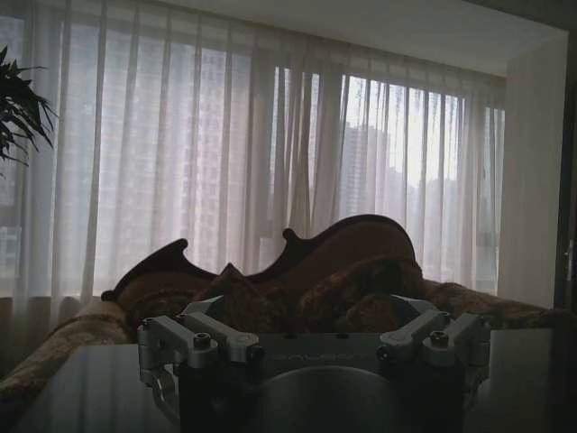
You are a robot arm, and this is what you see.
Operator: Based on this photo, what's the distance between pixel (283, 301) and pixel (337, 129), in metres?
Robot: 1.490 m or so.
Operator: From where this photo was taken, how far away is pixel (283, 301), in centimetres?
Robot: Roughly 168.3 cm.
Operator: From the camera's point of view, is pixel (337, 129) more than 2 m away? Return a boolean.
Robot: true
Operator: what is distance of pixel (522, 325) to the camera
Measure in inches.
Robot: 50.5 in or so.
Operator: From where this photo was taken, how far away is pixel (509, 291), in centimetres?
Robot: I'd estimate 235.9 cm.
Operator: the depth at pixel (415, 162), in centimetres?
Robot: Maybe 284.1 cm.
